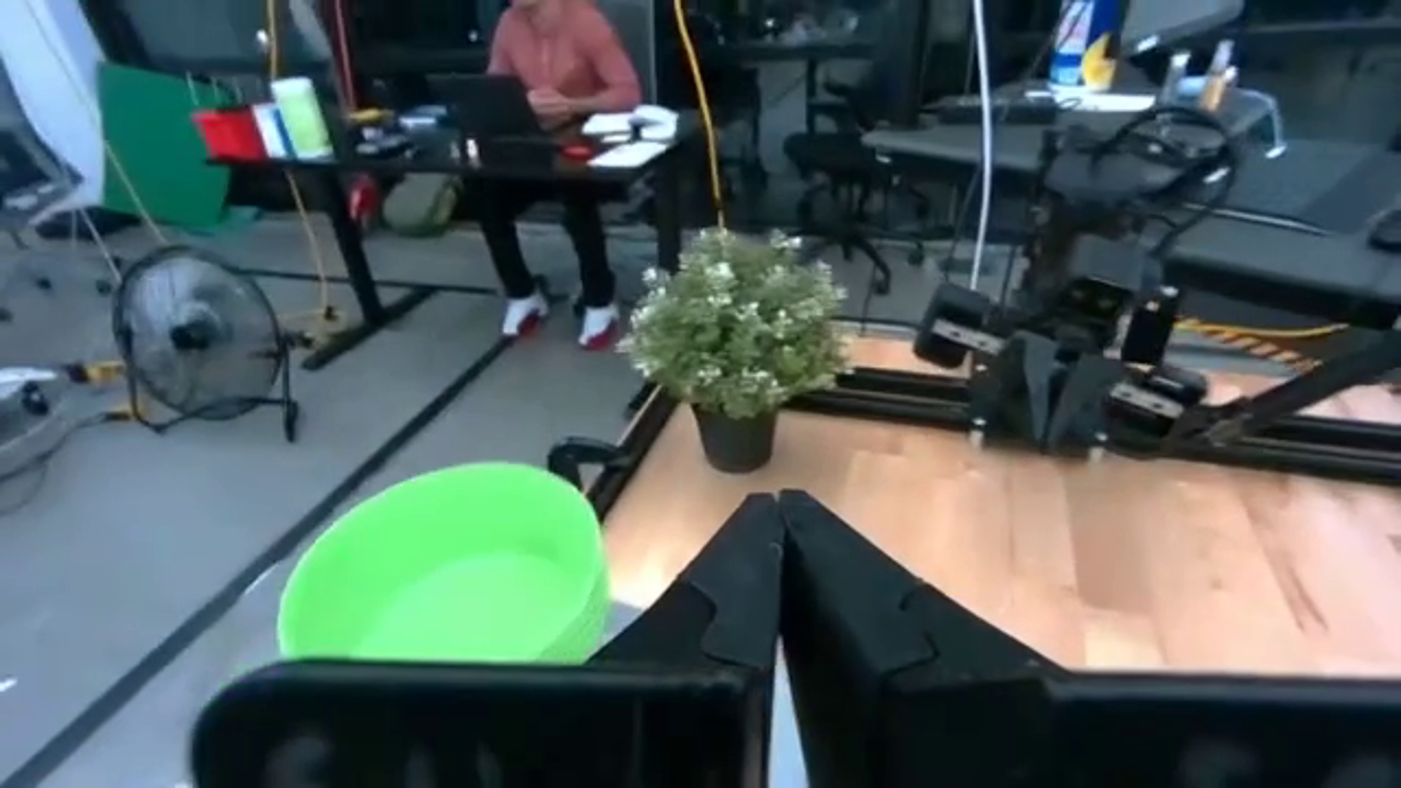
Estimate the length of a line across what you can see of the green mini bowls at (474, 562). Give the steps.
True span ≈ 12.0 cm
Edge pixels: (298, 562), (605, 562)
Span in pixels = 605 - 298 = 307 px
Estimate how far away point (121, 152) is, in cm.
322.9
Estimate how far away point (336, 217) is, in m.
2.715
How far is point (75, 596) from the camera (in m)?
1.717
